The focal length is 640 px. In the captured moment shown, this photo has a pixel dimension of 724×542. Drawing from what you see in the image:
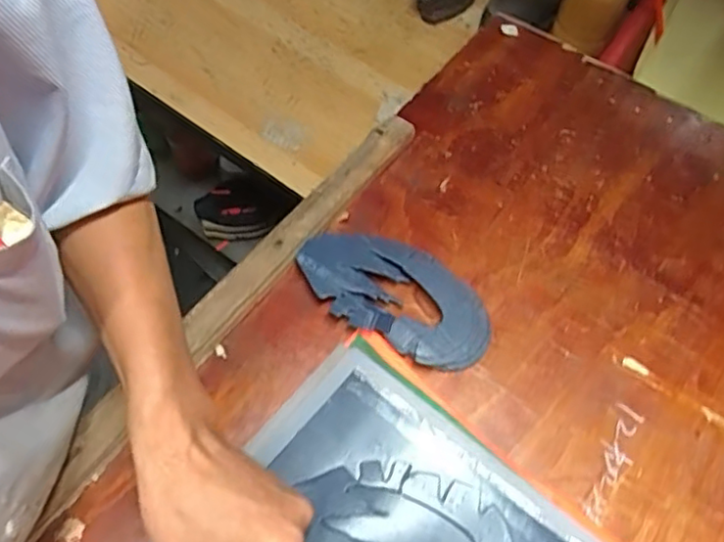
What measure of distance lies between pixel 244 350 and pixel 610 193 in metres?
0.366

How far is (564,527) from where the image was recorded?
16.50 inches

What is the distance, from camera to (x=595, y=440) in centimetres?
49.7

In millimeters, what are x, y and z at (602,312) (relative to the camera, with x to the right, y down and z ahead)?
(206, 36, 542)

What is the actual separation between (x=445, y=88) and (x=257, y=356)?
1.101 ft

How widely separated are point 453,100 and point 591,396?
0.321 m

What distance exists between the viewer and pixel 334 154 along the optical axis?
87.3cm

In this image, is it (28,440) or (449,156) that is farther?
(449,156)

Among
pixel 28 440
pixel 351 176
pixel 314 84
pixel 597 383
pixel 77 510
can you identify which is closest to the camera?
pixel 28 440

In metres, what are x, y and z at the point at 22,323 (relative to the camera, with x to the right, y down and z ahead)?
(-0.170, 0.026, 0.325)

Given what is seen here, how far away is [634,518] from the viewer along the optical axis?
1.540 ft

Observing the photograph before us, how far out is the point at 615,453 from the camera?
492 mm

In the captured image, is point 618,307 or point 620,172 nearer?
point 618,307

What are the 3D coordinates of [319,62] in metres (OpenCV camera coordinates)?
(-0.063, -0.317, 0.969)

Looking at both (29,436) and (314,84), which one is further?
(314,84)

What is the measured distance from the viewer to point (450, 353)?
1.672 ft

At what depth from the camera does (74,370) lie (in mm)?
441

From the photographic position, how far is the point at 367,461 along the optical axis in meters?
0.437

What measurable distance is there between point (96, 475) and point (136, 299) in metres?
0.167

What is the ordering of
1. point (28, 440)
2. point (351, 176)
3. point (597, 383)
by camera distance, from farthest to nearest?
point (351, 176)
point (597, 383)
point (28, 440)

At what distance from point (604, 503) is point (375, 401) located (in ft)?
0.630

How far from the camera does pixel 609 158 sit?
0.621m

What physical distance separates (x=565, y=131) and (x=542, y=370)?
10.08 inches
